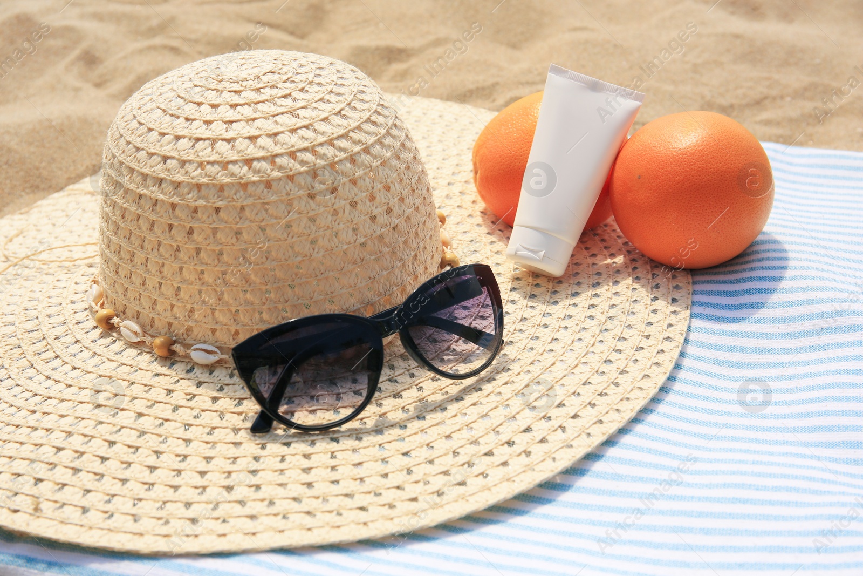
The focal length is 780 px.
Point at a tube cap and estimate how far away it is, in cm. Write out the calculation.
Location: (539, 251)
Endpoints: (509, 241), (569, 262)
Size in pixels = sqrt((569 - 509)^2 + (262 - 241)^2) = 64 px
Real size: about 3.6 cm
Depth = focal length * real size / size in pixels = 780 * 3.6 / 64 = 43.9 cm
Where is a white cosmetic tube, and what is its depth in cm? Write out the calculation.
Location: (567, 165)
Endpoints: (531, 269), (596, 79)
Size in pixels = sqrt((596 - 531)^2 + (269 - 79)^2) = 201 px
Real size: about 11.3 cm
Depth = focal length * real size / size in pixels = 780 * 11.3 / 201 = 43.9 cm
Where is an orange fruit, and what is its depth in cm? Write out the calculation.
Location: (692, 189)
Endpoints: (611, 203), (772, 175)
Size in pixels = sqrt((772 - 611)^2 + (203 - 175)^2) = 163 px
Real size: about 8.9 cm
Depth = focal length * real size / size in pixels = 780 * 8.9 / 163 = 42.6 cm
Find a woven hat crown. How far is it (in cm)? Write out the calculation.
Location: (260, 198)
Endpoints: (102, 216), (425, 180)
Size in pixels = sqrt((425 - 102)^2 + (216 - 180)^2) = 325 px
Real size: about 15.7 cm
Depth = focal length * real size / size in pixels = 780 * 15.7 / 325 = 37.7 cm
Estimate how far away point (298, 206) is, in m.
0.361
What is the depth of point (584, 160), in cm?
43.5
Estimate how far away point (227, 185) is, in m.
0.356
